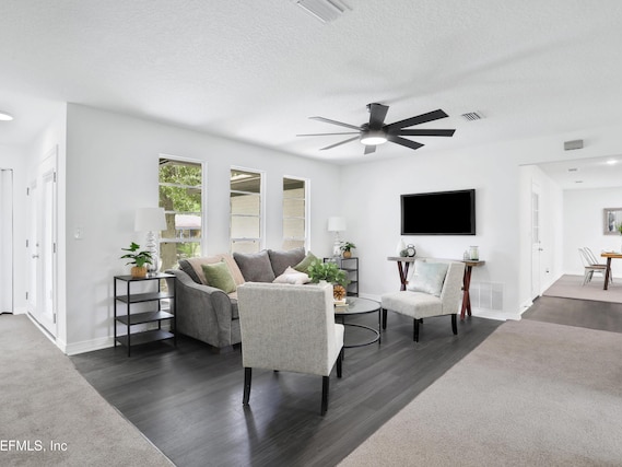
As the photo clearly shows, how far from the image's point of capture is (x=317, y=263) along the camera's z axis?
165 inches

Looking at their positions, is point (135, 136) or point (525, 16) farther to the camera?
point (135, 136)

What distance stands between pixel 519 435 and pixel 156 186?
4261 mm

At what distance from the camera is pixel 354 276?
705 centimetres

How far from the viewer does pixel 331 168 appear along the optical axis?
7.23 m

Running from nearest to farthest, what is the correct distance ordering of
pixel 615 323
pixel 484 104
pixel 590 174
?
pixel 484 104, pixel 615 323, pixel 590 174

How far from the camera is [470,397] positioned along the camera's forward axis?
2.89 meters

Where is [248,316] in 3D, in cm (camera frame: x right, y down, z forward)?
(-45, 60, 266)

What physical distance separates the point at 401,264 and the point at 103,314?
448 cm

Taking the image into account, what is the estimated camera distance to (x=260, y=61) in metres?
2.96

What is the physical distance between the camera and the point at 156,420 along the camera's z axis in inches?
96.1

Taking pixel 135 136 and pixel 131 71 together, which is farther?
pixel 135 136

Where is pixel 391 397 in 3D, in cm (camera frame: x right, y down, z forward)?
(61, 125, 286)

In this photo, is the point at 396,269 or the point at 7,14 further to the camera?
the point at 396,269

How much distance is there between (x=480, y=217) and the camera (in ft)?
19.0

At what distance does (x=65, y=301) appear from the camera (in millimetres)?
3761

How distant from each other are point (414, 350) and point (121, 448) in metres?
2.89

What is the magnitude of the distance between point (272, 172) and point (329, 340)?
3.95m

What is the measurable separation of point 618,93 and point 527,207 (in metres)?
2.38

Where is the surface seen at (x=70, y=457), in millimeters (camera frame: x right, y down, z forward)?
(-1353, 1259, 2028)

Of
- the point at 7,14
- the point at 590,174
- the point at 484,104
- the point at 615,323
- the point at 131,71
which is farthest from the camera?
the point at 590,174

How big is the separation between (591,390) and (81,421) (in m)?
3.84

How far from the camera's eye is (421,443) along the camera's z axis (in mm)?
2251
